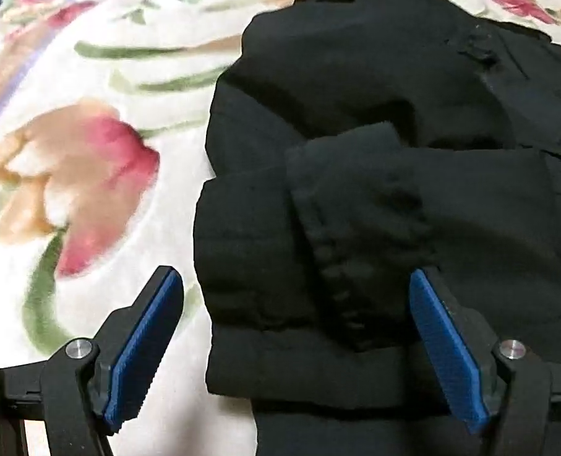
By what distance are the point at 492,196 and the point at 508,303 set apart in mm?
41

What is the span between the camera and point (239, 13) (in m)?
0.34

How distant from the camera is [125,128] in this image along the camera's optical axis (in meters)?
0.23

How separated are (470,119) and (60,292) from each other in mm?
225

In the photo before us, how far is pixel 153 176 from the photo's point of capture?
21.0 cm

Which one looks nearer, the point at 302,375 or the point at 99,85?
the point at 302,375

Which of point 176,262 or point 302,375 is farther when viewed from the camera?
point 176,262

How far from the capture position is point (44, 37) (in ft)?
1.02

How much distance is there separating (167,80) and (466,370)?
273 millimetres

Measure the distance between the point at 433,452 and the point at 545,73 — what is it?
0.37 m

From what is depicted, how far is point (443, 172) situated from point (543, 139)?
0.612 feet

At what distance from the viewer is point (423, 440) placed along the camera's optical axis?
0.13 m

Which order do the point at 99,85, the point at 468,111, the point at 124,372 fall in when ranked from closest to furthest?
the point at 124,372 < the point at 468,111 < the point at 99,85

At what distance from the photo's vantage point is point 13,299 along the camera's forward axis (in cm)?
15.7

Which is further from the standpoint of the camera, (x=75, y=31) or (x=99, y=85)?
(x=75, y=31)

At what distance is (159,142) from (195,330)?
12.3cm

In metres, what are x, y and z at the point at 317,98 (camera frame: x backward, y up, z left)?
(-0.191, 0.068, -0.019)

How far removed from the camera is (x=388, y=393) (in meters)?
0.13

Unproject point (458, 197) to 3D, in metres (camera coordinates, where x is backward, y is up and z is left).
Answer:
(-0.125, 0.010, -0.063)

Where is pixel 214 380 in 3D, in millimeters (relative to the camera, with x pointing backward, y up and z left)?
(-134, -58, 25)

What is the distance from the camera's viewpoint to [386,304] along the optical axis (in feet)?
0.38

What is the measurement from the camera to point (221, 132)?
206 millimetres

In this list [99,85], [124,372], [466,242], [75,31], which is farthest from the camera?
[75,31]
